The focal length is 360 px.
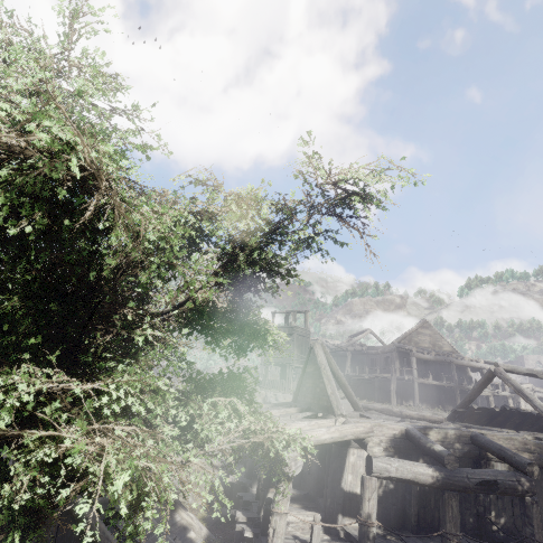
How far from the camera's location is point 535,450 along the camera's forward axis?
13.4m

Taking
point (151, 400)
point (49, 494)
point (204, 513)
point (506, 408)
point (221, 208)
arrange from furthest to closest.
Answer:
point (506, 408) > point (204, 513) > point (221, 208) > point (49, 494) > point (151, 400)

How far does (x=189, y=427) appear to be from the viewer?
26.9 feet

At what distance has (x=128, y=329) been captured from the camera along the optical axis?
5.21m

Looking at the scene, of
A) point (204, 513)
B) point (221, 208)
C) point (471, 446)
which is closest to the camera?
point (221, 208)

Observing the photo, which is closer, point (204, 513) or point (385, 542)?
point (385, 542)

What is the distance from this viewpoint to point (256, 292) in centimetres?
752

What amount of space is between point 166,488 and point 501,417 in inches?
922

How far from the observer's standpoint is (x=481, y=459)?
42.6 ft

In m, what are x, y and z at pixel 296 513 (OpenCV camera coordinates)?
(0.73, 7.87, 12.13)

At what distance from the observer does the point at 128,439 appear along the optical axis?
4.15 meters

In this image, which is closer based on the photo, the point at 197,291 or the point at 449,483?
the point at 197,291

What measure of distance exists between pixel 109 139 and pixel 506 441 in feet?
51.0

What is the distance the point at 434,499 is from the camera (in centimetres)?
1237

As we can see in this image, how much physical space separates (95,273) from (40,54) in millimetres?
2636

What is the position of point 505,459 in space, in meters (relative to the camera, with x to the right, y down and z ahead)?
(6.97, 5.64, 11.60)

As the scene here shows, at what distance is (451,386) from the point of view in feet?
113

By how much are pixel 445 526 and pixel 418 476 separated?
134cm

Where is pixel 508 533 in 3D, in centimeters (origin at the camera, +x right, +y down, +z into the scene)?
(748, 833, 1238)

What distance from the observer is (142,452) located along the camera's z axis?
4.00 m

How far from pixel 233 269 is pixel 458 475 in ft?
30.1

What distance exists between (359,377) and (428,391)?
6.69 metres
